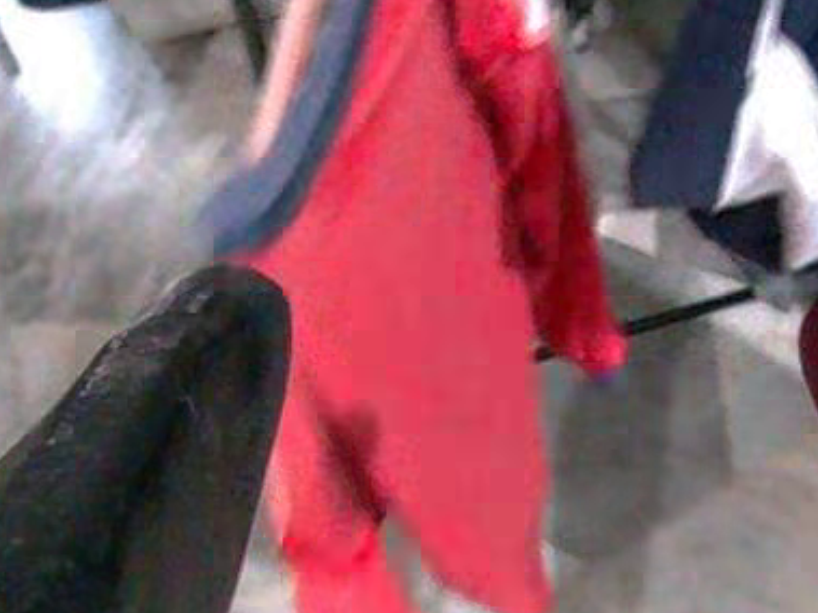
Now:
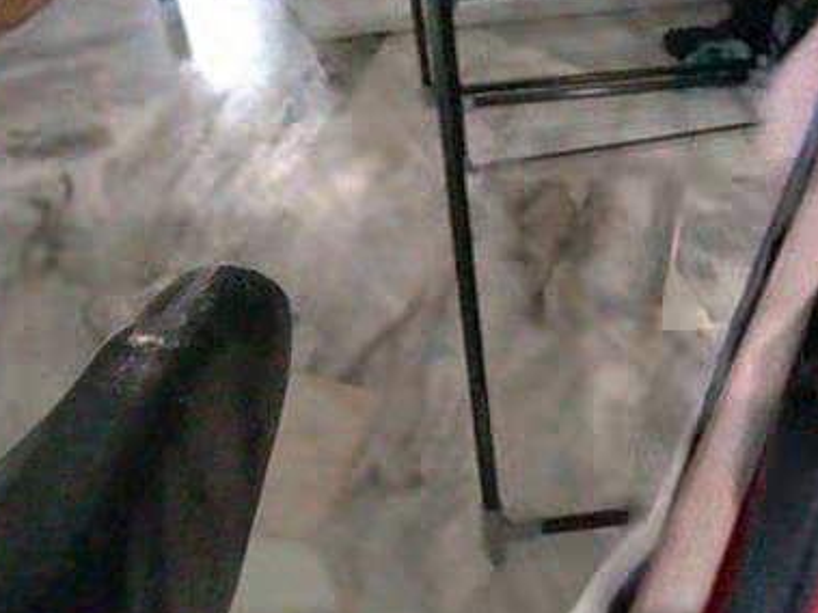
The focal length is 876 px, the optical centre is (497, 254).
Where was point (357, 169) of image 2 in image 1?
[201, 148]
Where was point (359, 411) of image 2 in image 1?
hidden
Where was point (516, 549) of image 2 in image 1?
hidden
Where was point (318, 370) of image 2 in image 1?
hidden
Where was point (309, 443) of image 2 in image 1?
hidden
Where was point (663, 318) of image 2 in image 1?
hidden
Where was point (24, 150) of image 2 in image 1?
out of view
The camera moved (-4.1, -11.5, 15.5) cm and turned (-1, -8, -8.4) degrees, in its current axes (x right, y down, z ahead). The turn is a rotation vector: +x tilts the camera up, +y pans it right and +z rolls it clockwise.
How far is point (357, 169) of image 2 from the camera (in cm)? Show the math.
In image 1: (201, 148)
Lens distortion: small
Without the rotation = (201, 148) rotated by (1, 8, 8.4) degrees = (350, 104)
Disparity in y = 104 - 169 = -65 px
Pixels from centre = 104 - 254 = -150 px
Depth = (focal length × move down - pixels from centre × move ahead) / disparity = (876 × (-11.5) - (-150) × 15.5) / (-65) = (-10074 - (-2325)) / (-65) = -7749 / (-65) = 119.2 cm
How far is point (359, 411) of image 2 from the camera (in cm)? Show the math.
In image 1: hidden, so can't triangulate
Depth by eye ≈ 92.9 cm
